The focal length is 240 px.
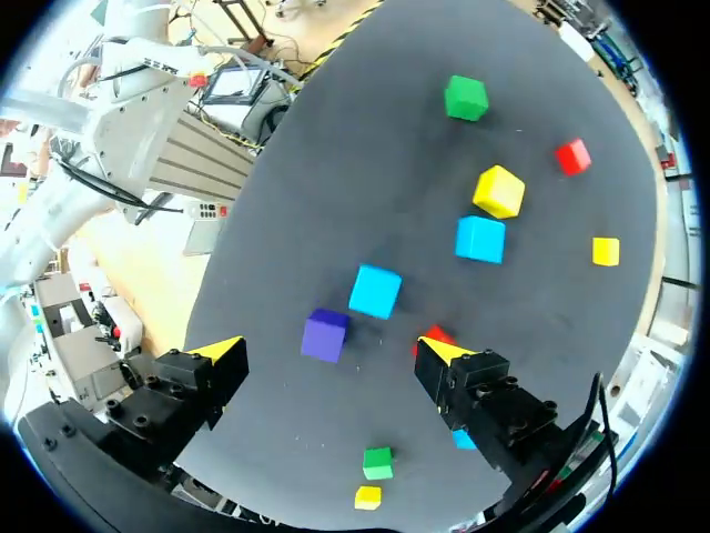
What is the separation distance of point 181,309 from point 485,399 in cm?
118.3

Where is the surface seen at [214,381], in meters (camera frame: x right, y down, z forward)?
(-0.047, 0.046, 0.070)

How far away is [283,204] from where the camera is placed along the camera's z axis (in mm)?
191

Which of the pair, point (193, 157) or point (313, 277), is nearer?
point (313, 277)

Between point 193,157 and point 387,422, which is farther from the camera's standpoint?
point 193,157

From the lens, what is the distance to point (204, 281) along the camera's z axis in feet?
0.69

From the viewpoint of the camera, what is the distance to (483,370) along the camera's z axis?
0.202ft

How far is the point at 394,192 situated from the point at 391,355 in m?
0.14

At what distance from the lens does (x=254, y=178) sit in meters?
0.19

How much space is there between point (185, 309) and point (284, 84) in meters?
1.02

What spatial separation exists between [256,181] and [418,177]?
5.48 inches

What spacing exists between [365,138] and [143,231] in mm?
1265

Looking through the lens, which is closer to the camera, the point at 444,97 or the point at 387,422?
the point at 444,97

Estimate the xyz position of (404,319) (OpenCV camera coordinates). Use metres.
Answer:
(0.053, 0.050, 0.184)

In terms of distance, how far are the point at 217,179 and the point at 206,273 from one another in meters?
0.37

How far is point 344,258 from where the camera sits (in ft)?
0.61

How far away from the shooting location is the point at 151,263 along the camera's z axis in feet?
2.98

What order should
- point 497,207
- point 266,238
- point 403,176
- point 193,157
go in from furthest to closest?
1. point 193,157
2. point 266,238
3. point 403,176
4. point 497,207

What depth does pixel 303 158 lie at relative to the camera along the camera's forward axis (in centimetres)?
18.6

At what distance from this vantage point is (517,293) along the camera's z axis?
0.17 m

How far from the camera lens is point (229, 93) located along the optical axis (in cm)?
57.7

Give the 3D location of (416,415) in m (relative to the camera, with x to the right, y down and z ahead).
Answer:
(0.077, 0.159, 0.190)

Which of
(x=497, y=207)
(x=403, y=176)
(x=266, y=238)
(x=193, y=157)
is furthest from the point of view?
(x=193, y=157)
